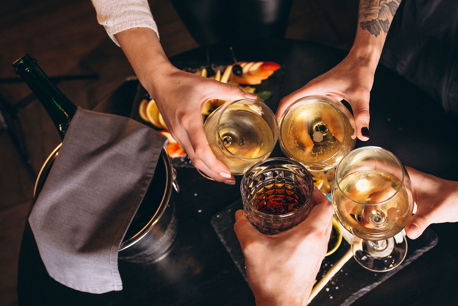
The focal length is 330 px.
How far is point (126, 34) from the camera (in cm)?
48.6
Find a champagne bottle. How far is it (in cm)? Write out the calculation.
Location: (45, 92)
Edge pixels: (21, 58), (68, 124)
Apparent span = √((68 - 21)² + (124 - 58)²) = 81 px
Actual span ≈ 11.4 cm
Distance = focal length · actual span / apparent span = 330 · 11.4 / 81 = 46.4 cm
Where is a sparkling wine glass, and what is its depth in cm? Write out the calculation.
Location: (373, 206)
Edge pixels: (364, 147), (383, 271)
Apparent span = √((383 - 364)² + (271 - 147)²) = 125 px
Actual span ≈ 13.7 cm
Distance = focal length · actual span / apparent span = 330 · 13.7 / 125 = 36.2 cm
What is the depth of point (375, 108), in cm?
53.1
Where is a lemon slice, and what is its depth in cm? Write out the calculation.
Location: (153, 114)
Edge pixels: (149, 101), (158, 128)
Apparent span = √((158 - 149)² + (128 - 101)²) = 28 px
Actual span ≈ 4.7 cm
Distance = focal length · actual span / apparent span = 330 · 4.7 / 28 = 55.4 cm
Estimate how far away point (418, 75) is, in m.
0.63
